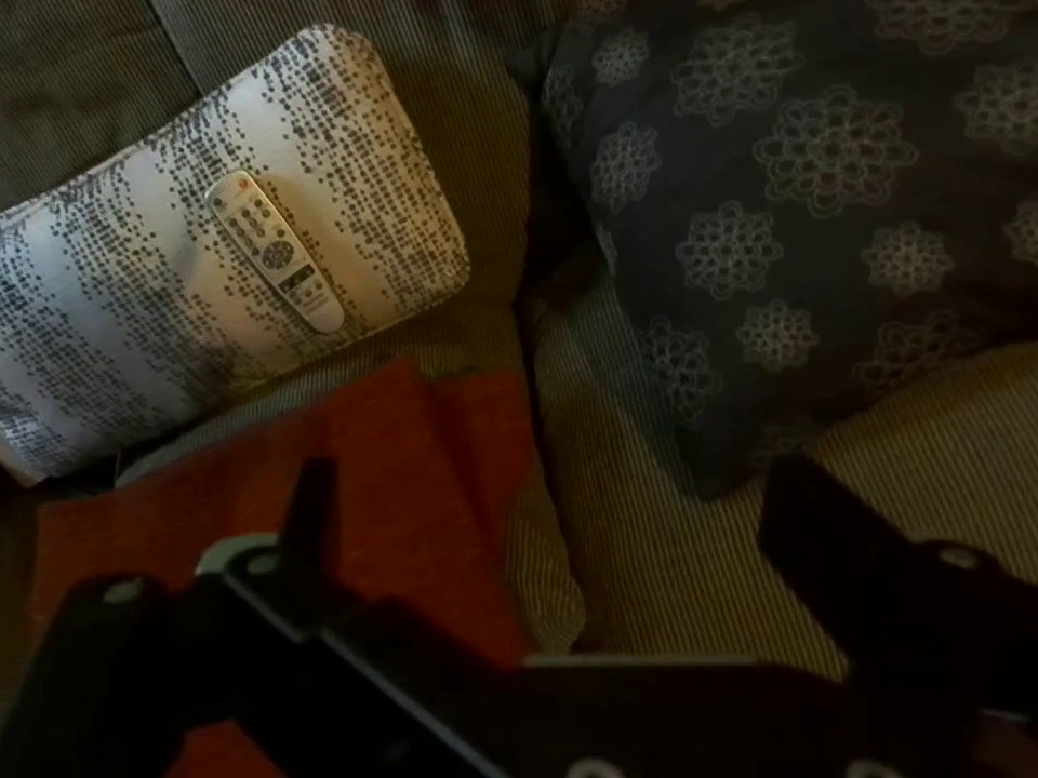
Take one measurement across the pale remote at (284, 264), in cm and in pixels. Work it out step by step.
True size: about 16.5 cm
Opposite edges: (221, 179), (334, 330)
Size in pixels = sqrt((334 - 221)^2 + (330 - 179)^2) = 189 px
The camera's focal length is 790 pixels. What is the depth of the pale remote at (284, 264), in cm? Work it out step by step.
Depth = focal length * true size / size in pixels = 790 * 16.5 / 189 = 69.0 cm
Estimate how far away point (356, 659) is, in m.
0.088
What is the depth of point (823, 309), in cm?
58.2
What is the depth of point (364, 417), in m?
0.698
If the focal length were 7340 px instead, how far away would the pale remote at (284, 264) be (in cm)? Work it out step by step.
Depth = focal length * true size / size in pixels = 7340 * 16.5 / 189 = 640.8 cm
